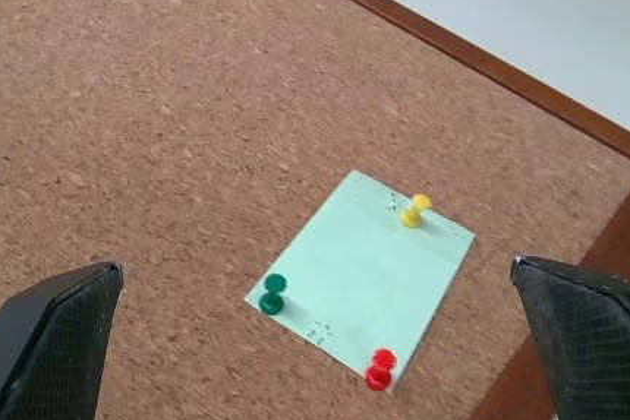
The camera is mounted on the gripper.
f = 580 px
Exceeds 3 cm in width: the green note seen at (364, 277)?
Yes.

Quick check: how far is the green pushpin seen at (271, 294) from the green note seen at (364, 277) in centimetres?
3.4

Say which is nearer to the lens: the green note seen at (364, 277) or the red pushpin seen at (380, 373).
red pushpin

